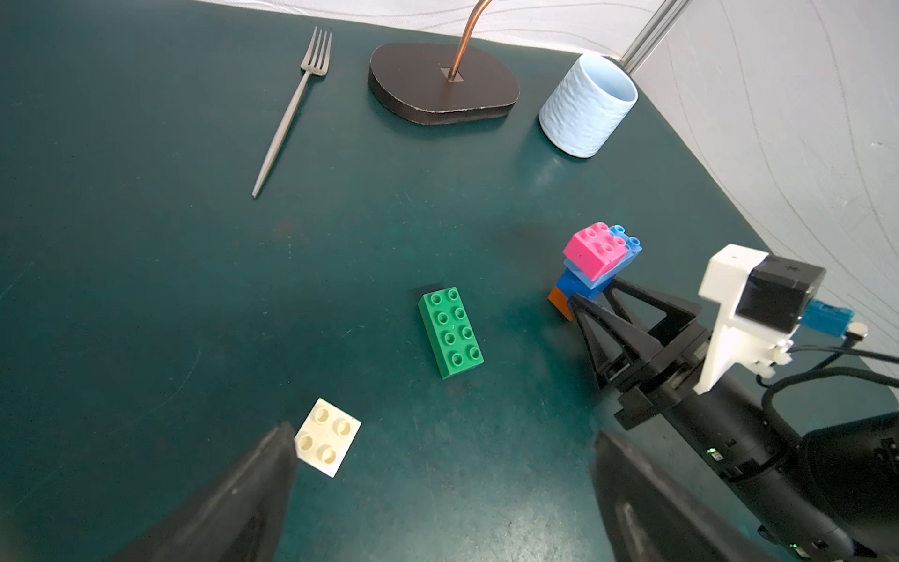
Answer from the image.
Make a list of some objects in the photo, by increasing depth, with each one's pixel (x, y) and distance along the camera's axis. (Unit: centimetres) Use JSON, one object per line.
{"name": "white toy brick", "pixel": [323, 440], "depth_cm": 19.1}
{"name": "green toy brick", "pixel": [455, 348], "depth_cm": 24.5}
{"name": "pink toy brick", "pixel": [594, 249], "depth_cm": 25.7}
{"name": "orange toy brick", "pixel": [556, 297], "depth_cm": 30.8}
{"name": "silver fork", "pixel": [316, 60], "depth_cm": 35.5}
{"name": "black lamp base", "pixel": [410, 80], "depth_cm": 36.7}
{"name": "light blue cup", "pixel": [595, 94], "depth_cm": 37.4}

